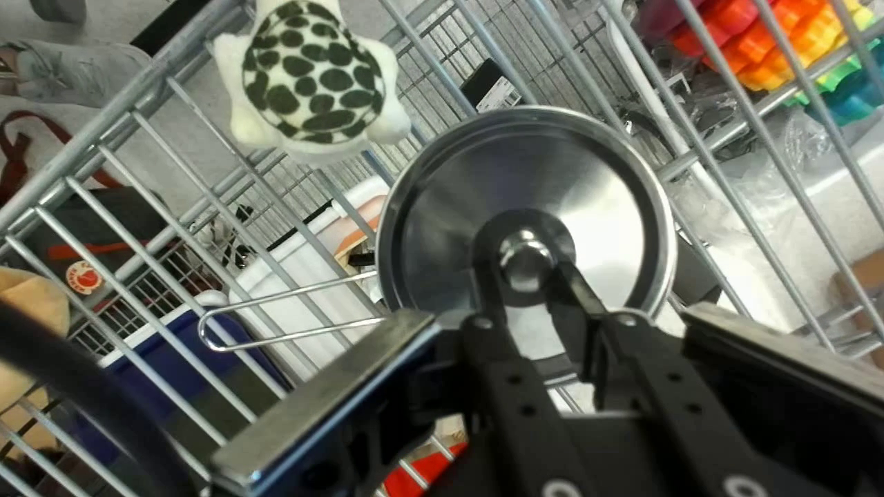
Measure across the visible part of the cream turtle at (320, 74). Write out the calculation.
Actual size ≈ 5.6 cm
Edge pixels: (231, 98), (394, 55)
Apparent size = √((394 - 231)² + (98 - 55)²) = 169 px
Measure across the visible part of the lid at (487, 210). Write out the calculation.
Actual size ≈ 9.7 cm
Edge pixels: (385, 210), (668, 210)
Apparent size = 668 - 385 = 283 px
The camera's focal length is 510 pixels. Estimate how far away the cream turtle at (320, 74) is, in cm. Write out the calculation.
Distance = focal length · actual size / apparent size = 510 · 5.6 / 169 = 16.9 cm
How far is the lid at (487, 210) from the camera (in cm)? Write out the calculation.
Distance = focal length · actual size / apparent size = 510 · 9.7 / 283 = 17.5 cm
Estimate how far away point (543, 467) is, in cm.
7.5
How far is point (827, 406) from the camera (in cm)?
9.8
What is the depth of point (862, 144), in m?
0.59
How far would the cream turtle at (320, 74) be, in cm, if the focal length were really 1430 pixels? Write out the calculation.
Distance = focal length · actual size / apparent size = 1430 · 5.6 / 169 = 47.4 cm
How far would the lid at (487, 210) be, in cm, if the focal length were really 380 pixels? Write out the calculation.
Distance = focal length · actual size / apparent size = 380 · 9.7 / 283 = 13.0 cm
